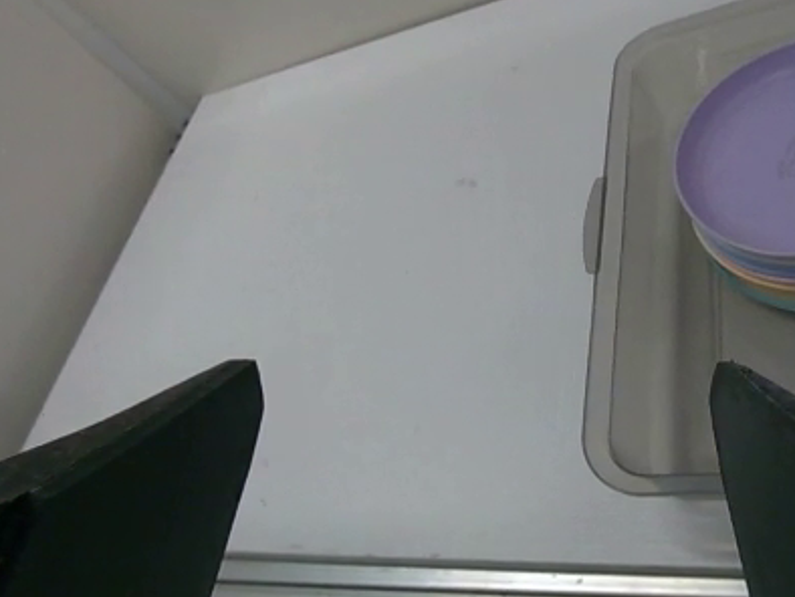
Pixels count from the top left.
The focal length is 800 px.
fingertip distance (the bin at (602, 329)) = 394 millimeters
